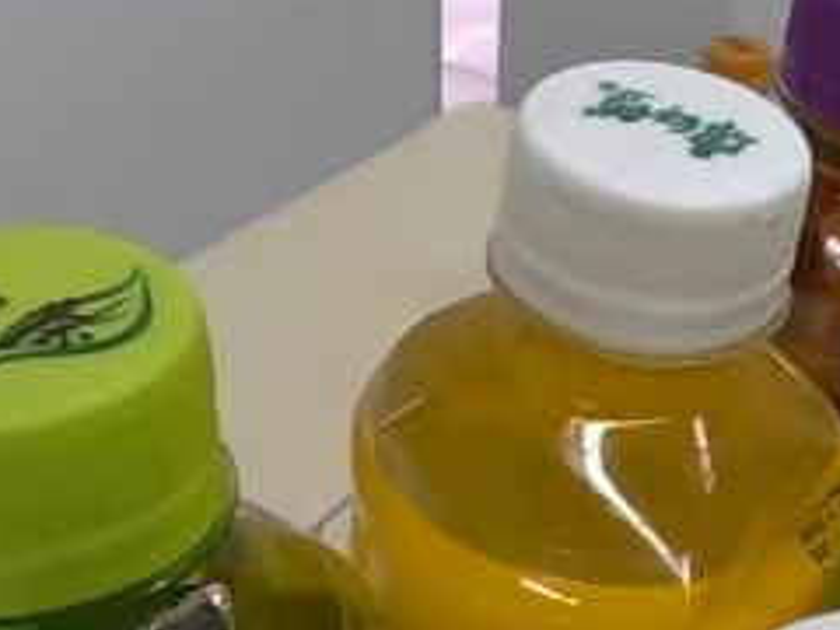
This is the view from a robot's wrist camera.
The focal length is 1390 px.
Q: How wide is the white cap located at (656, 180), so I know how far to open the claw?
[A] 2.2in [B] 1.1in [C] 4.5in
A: B
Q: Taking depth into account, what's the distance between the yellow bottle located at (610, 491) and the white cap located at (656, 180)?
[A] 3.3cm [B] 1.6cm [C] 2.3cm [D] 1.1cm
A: A
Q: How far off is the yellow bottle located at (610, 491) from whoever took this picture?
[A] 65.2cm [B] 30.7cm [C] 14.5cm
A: C
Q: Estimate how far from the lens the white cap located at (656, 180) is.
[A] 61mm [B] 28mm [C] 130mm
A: C
